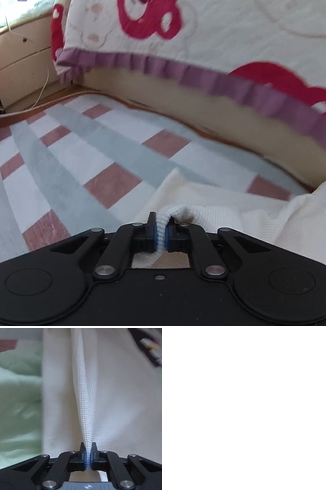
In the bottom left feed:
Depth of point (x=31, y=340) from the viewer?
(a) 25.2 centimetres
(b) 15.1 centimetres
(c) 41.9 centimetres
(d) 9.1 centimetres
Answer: (a)
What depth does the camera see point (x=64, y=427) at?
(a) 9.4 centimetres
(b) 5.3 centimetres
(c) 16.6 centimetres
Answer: (c)
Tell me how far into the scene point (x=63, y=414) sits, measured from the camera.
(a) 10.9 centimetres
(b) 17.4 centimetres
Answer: (b)
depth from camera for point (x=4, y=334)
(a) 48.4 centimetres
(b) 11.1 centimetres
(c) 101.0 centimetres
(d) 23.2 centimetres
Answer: (d)
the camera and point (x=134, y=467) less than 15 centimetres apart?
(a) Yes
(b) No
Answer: (a)
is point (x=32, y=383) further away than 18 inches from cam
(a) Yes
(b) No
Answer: (b)
